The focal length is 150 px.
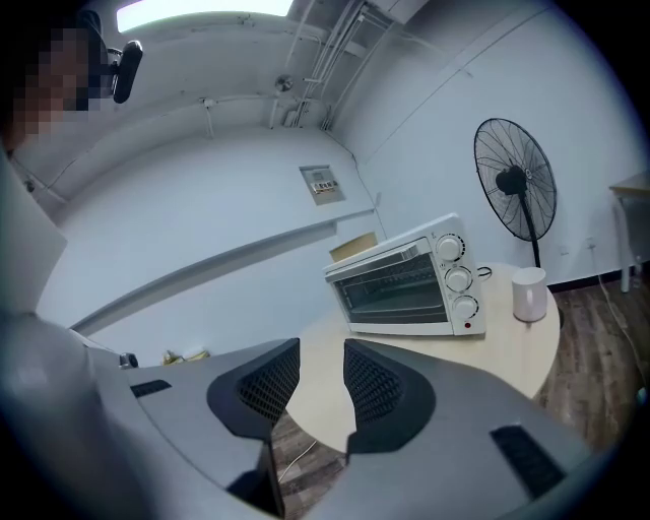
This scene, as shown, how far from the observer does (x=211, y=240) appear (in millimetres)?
1148

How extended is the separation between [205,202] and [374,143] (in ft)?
6.73

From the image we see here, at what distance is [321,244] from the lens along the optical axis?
1.67m

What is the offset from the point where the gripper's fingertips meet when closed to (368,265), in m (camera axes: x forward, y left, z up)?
(0.286, -0.124, 0.046)

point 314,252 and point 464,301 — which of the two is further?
point 314,252

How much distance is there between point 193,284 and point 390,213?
2290 millimetres

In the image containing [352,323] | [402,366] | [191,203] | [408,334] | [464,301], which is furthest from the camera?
[191,203]

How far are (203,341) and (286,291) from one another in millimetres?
896

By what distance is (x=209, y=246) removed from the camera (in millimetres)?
1134

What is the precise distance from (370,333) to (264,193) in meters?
1.53

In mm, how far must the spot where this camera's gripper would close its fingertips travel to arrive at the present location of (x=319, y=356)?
459

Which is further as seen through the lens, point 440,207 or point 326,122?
point 326,122

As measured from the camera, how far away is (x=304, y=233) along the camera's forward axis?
161.2 centimetres

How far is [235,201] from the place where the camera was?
4.211ft

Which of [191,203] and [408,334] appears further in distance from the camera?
[191,203]

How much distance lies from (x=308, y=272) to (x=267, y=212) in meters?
0.72

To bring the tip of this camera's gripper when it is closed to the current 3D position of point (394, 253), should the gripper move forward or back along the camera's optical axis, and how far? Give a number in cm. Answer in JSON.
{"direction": "forward", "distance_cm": 22.0}

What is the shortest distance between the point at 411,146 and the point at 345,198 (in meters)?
0.97

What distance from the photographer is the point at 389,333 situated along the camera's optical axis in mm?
403

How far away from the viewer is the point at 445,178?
114.0 centimetres

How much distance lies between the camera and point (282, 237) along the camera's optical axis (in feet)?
4.93

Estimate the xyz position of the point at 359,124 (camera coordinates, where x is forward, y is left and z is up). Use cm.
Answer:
(163.8, -48.4, 189.7)

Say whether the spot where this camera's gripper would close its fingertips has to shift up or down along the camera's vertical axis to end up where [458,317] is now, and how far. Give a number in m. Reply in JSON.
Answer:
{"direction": "down", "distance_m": 0.060}

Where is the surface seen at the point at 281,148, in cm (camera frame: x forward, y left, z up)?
(160.4, 51.7, 142.0)

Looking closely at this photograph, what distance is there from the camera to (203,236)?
3.689ft

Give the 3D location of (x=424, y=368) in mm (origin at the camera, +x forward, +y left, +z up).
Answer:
(57, -49, -51)

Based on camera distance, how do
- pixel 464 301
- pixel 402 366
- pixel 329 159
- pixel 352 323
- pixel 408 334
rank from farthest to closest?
pixel 329 159, pixel 352 323, pixel 408 334, pixel 464 301, pixel 402 366
